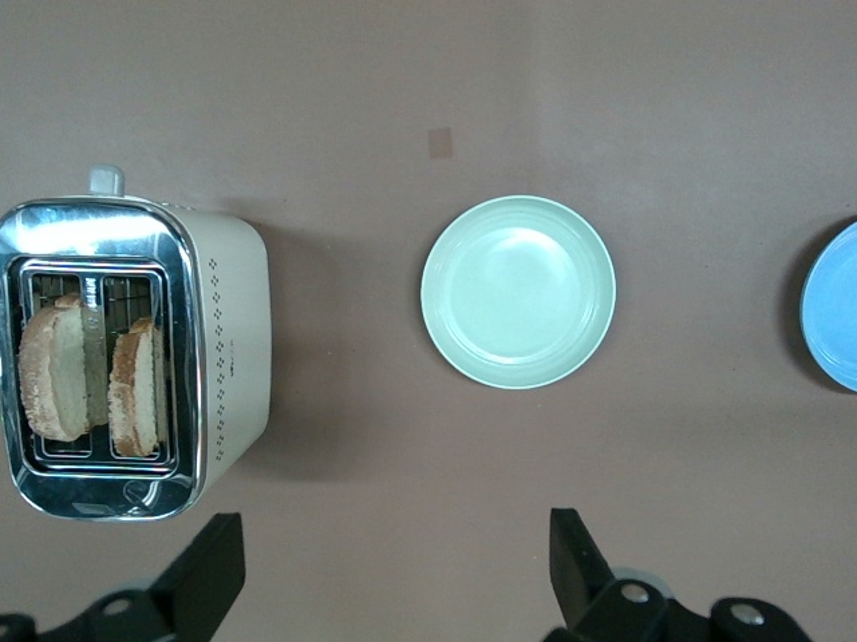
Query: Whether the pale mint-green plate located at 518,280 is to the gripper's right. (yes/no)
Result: yes
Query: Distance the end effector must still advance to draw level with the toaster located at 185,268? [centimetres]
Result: 21.8
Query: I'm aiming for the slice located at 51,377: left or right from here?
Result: left
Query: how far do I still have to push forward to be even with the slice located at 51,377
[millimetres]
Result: 180
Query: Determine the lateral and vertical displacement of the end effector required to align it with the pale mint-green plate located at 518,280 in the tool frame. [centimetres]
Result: right 10.0; up 7.7
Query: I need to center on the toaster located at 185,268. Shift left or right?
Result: left
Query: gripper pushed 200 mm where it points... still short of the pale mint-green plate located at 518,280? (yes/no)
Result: yes
